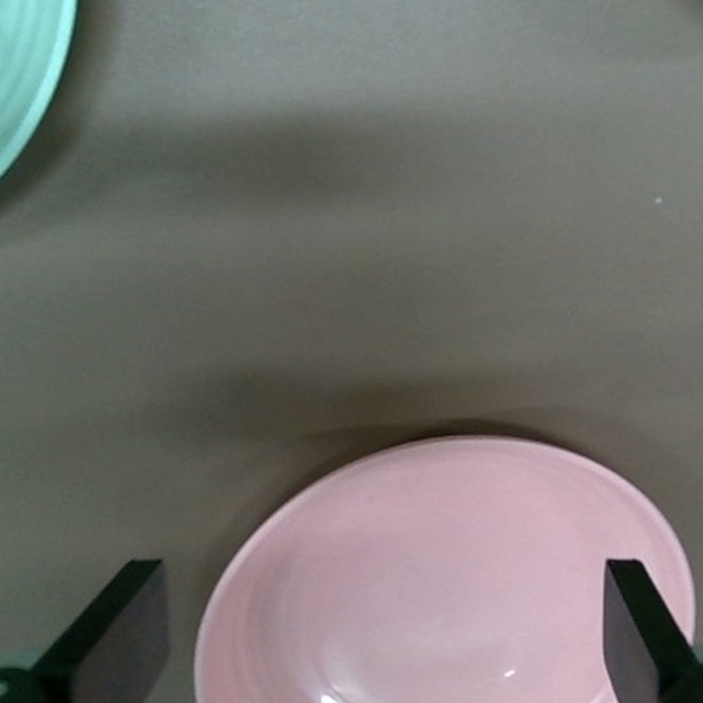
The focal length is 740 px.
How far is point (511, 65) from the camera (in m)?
0.25
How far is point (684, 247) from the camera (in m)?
0.28
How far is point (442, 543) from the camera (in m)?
0.30
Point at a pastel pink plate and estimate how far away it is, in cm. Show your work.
Location: (413, 604)
Edges: (214, 592), (692, 592)
Size in the image = 692 - 214 = 478 px
True size ≈ 18.6 cm
Distance from the camera = focal length * true size / size in the image = 740 * 18.6 / 478 = 28.8 cm
